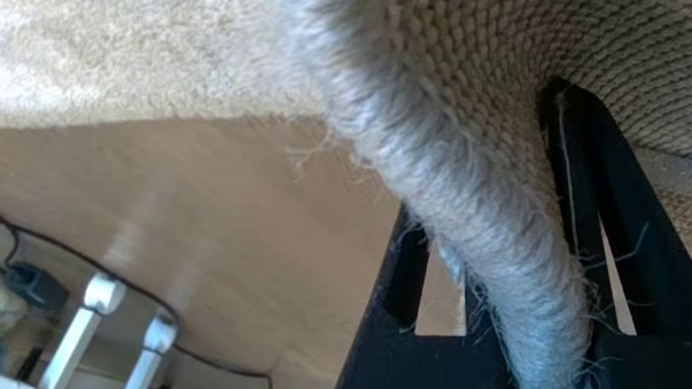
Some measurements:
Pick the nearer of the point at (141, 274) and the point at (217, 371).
point at (141, 274)
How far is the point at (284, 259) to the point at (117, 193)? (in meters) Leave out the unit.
0.160
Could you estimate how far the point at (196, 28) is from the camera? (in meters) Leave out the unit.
0.383
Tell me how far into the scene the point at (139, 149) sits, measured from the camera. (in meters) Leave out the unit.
0.591
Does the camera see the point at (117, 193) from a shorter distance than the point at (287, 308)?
Yes
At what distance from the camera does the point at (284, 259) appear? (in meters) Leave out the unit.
0.718
